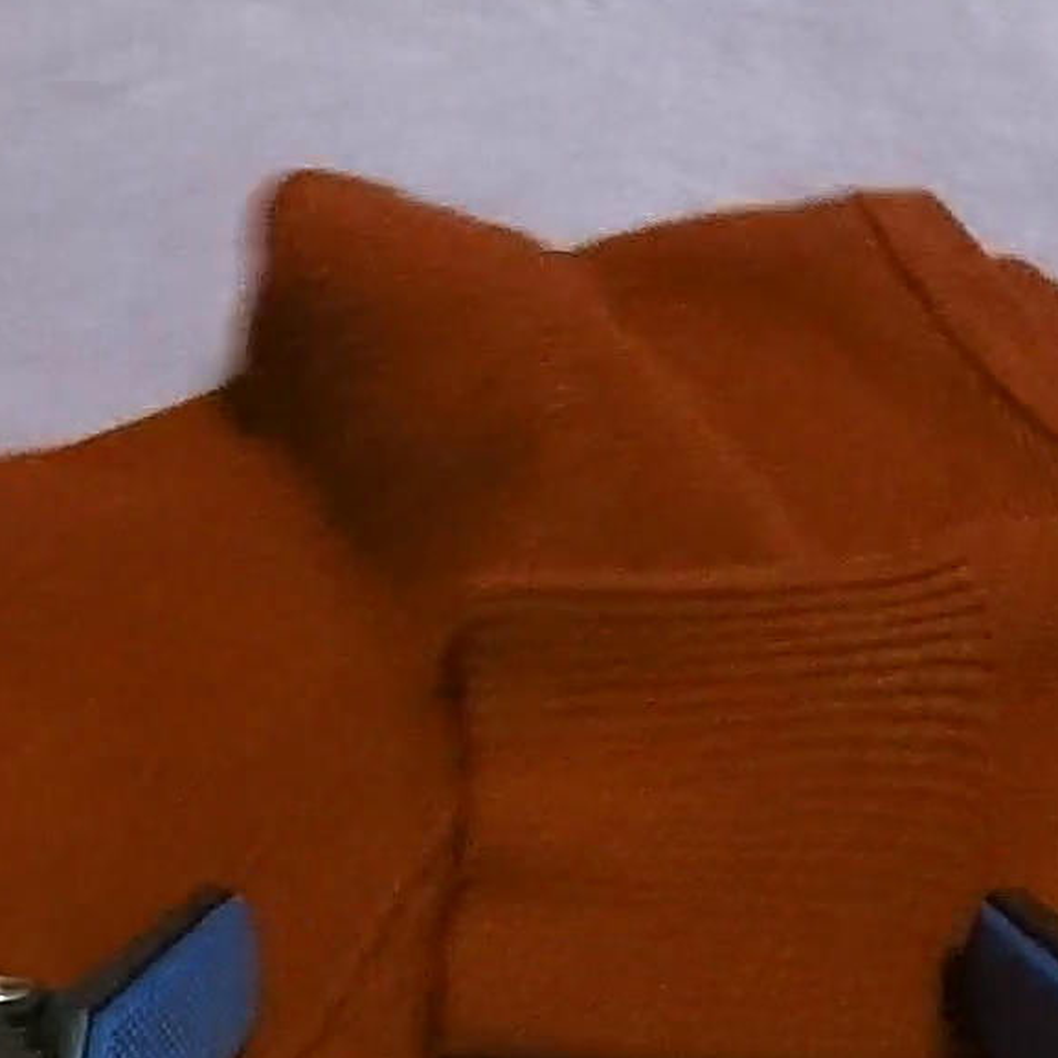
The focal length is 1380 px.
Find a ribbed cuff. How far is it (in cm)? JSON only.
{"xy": [726, 788], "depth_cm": 16.1}
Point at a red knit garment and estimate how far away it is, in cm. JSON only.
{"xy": [614, 647], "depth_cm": 16.9}
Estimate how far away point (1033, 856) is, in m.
0.16
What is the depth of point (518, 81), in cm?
28.8
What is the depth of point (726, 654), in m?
0.17
